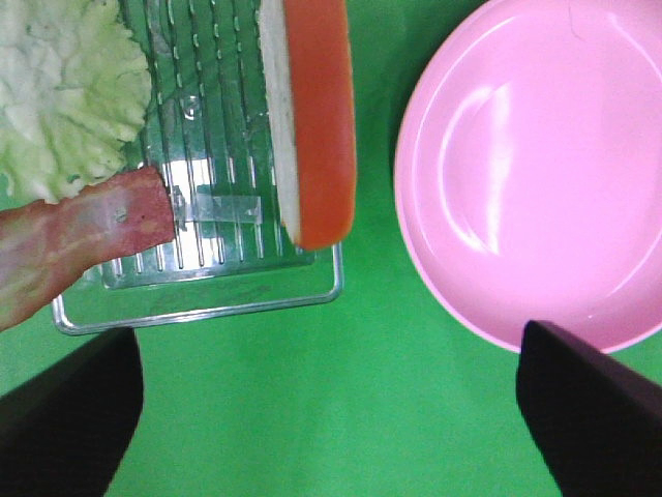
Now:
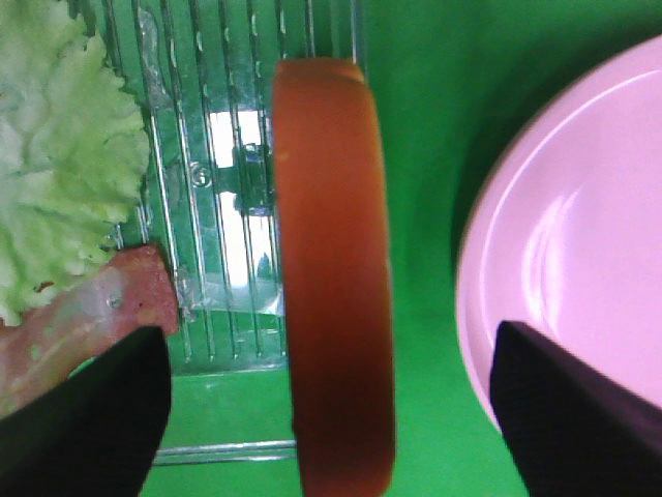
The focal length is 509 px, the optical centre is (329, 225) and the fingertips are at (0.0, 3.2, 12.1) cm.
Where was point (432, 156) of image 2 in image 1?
[371, 90]
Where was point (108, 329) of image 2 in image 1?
[114, 239]
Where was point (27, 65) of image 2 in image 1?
[64, 9]
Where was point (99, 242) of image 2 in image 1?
[115, 153]
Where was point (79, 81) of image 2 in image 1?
[99, 28]
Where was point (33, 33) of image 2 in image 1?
out of view
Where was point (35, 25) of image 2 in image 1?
out of view
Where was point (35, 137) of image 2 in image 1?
[70, 63]
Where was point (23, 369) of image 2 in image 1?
[55, 247]
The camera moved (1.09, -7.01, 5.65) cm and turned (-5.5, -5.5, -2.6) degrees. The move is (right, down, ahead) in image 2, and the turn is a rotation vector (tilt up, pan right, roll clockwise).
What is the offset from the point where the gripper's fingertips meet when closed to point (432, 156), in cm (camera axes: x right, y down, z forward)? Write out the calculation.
Same point in image 1: (371, 90)
Lens distortion: small
With the camera's turn undone = (371, 90) rotated by (5.5, 5.5, 2.6) degrees = (430, 37)
Disparity in y = 37 - 156 = -119 px
Pixels from centre = 37 - 225 = -188 px
Depth = (focal length · move down - pixels from centre · move ahead) / disparity = (509 · (-7.01) - (-188) · 5.65) / (-119) = (-3568.09 - (-1062.2)) / (-119) = -2505.89 / (-119) = 21.1 cm
Right of the camera = (x - centre x) · depth / focal length = (432 - 329) · 21.1 / 509 = 4.3 cm
Down from the camera = (y - centre y) · depth / focal length = (156 - 225) · 21.1 / 509 = -2.9 cm
Offset = (right, down, depth) - fingertips = (4.3, -2.9, 21.1) - (0.0, 3.2, 12.1) = (4.3, -6.1, 9.0) cm
Between the fingers? no
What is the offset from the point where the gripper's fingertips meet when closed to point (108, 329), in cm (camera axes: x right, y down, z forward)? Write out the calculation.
Same point in image 1: (114, 239)
Lens distortion: small
With the camera's turn undone = (114, 239) rotated by (5.5, 5.5, 2.6) degrees = (170, 182)
Disparity in y = 182 - 329 = -147 px
Pixels from centre = 182 - 225 = -43 px
Depth = (focal length · move down - pixels from centre · move ahead) / disparity = (509 · (-7.01) - (-43) · 5.65) / (-147) = (-3568.09 - (-242.95)) / (-147) = -3325.14 / (-147) = 22.6 cm
Right of the camera = (x - centre x) · depth / focal length = (108 - 329) · 22.6 / 509 = -9.8 cm
Down from the camera = (y - centre y) · depth / focal length = (329 - 225) · 22.6 / 509 = 4.6 cm
Offset = (right, down, depth) - fingertips = (-9.8, 4.6, 22.6) - (0.0, 3.2, 12.1) = (-9.8, 1.4, 10.5) cm
Between the fingers? no
